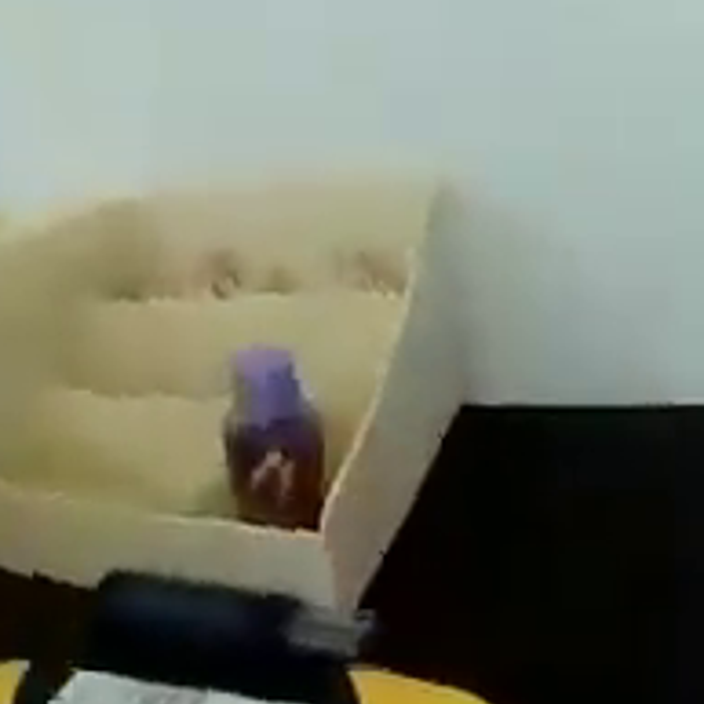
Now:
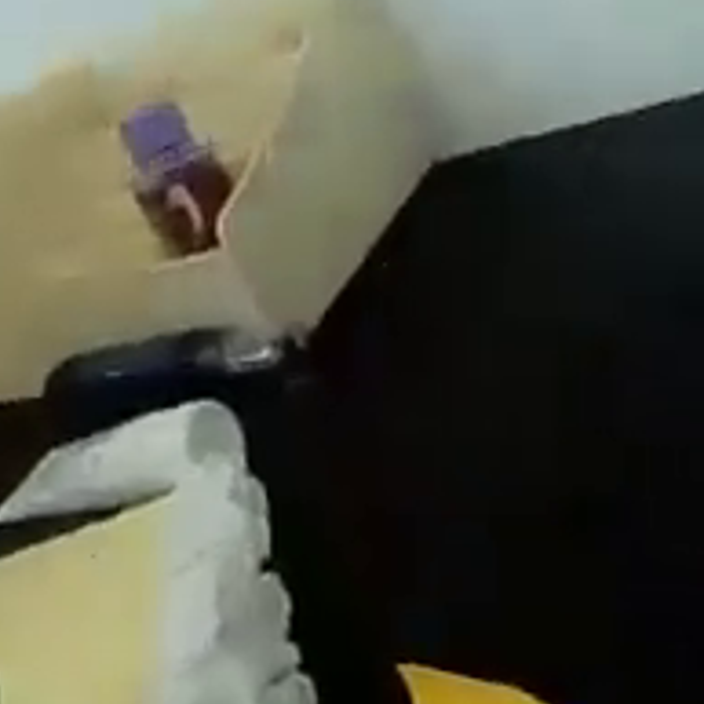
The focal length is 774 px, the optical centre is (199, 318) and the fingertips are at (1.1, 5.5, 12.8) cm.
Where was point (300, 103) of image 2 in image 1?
[394, 371]
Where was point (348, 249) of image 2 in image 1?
[397, 509]
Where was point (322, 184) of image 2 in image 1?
[394, 449]
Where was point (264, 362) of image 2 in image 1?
[336, 651]
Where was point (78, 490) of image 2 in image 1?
out of view
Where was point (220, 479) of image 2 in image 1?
out of view
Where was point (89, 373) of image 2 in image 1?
[139, 603]
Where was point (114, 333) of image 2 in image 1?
[172, 565]
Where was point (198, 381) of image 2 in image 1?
[274, 660]
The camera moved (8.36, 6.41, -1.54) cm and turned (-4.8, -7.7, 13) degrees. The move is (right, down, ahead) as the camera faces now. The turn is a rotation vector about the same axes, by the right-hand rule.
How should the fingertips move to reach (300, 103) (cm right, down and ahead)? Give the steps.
In image 1: (394, 371)
Lens distortion: small
Corrected for the turn = (394, 371) rotated by (4.8, 7.7, -13) degrees = (508, 248)
Parallax in x = 508 - 300 = 208 px
Pixels from centre = 508 - 199 = 309 px
Depth = (focal length * move right - pixels from centre * move ahead) / parallax = (774 * 8.36 - 309 * (-1.54)) / 208 = (6470.64 - (-475.86)) / 208 = 6946.5 / 208 = 33.4 cm
Right of the camera: about 4.5 cm
Down from the camera: about -9.6 cm
From the fingertips = (right, down, depth) - fingertips = (4.5, -9.6, 33.4) - (1.1, 5.5, 12.8) = (3.4, -15.1, 20.6) cm
Between the fingers? no
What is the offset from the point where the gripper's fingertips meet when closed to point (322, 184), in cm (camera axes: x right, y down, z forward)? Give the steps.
In image 1: (394, 449)
Lens distortion: small
Corrected for the turn = (394, 449) rotated by (4.8, 7.7, -13) degrees = (525, 327)
Parallax in x = 525 - 322 = 203 px
Pixels from centre = 525 - 199 = 326 px
Depth = (focal length * move right - pixels from centre * move ahead) / parallax = (774 * 8.36 - 326 * (-1.54)) / 203 = (6470.64 - (-502.04)) / 203 = 6972.68 / 203 = 34.3 cm
Right of the camera: about 5.6 cm
Down from the camera: about -6.1 cm
From the fingertips = (right, down, depth) - fingertips = (5.6, -6.1, 34.3) - (1.1, 5.5, 12.8) = (4.5, -11.6, 21.5) cm
Between the fingers? no
